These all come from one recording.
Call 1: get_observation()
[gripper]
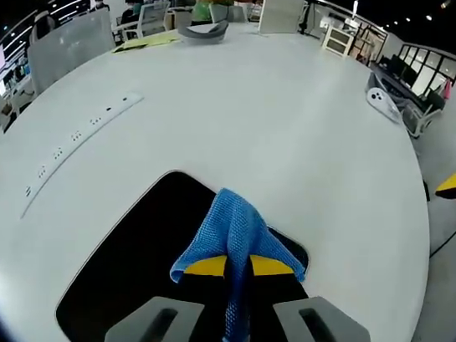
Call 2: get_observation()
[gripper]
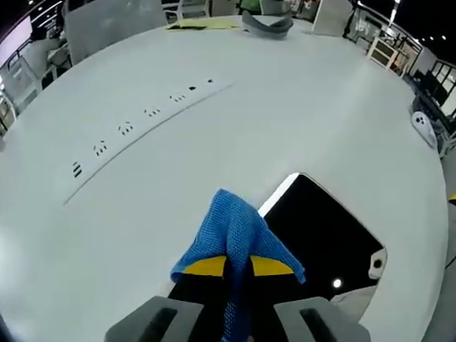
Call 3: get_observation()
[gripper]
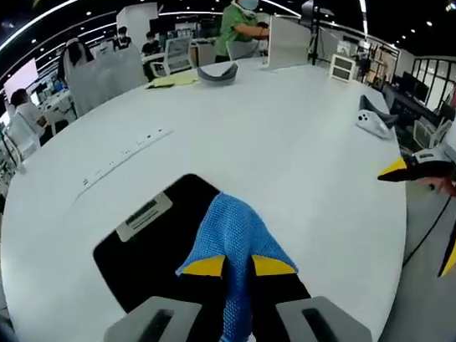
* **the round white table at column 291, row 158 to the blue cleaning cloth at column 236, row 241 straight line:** 27 cm
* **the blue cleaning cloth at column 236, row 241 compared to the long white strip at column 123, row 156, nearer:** The blue cleaning cloth
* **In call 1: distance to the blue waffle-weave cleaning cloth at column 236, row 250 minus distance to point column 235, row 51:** -33 cm
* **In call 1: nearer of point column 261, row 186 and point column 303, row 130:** Point column 261, row 186
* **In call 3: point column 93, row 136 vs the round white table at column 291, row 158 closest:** The round white table at column 291, row 158
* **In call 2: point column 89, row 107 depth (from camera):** 23 cm
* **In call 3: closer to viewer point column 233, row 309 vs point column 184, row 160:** Point column 233, row 309
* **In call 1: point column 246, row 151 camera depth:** 20 cm
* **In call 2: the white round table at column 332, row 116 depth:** 24 cm
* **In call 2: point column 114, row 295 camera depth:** 10 cm
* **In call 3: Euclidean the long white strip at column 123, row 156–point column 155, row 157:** 9 cm
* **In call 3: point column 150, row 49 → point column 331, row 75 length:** 379 cm
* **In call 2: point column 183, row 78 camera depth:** 27 cm
